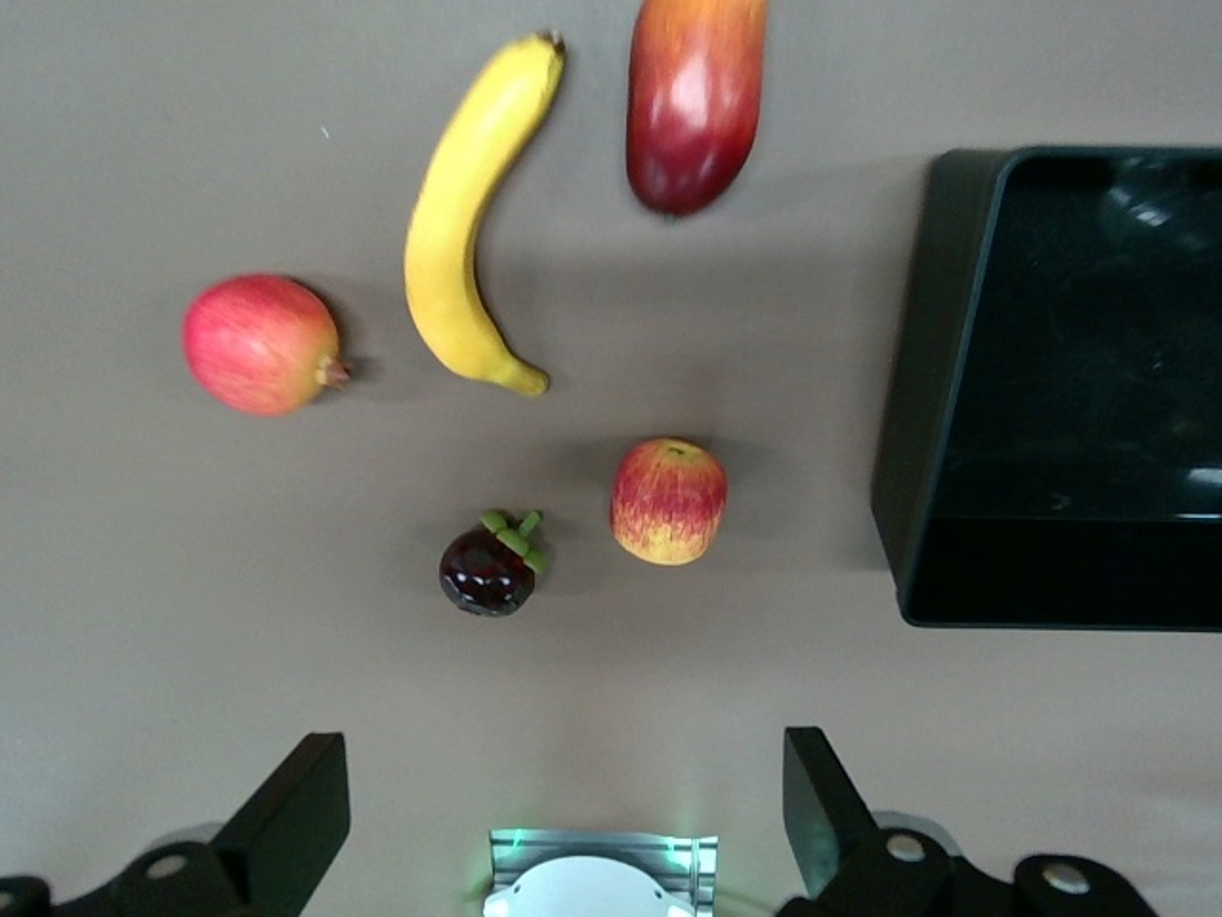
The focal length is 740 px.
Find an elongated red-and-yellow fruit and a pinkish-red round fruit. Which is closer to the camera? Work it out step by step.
Elongated red-and-yellow fruit: pixel (692, 96), depth ≈ 33.4 cm
Pinkish-red round fruit: pixel (264, 342), depth ≈ 38.4 cm
Depths: 33.4 < 38.4
Closer: elongated red-and-yellow fruit
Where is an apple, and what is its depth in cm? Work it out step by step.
Location: (667, 499)
Opposite edges: (650, 563), (685, 440)
Size in pixels = √((685 − 650)² + (563 − 440)²) = 128 px
True size ≈ 7.6 cm
Depth = focal length × true size ÷ size in pixels = 740 × 7.6 ÷ 128 = 43.9 cm
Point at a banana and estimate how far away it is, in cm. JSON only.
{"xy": [468, 220], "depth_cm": 38.4}
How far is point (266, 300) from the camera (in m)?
0.390
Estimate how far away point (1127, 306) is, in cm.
41.8
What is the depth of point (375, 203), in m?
0.412
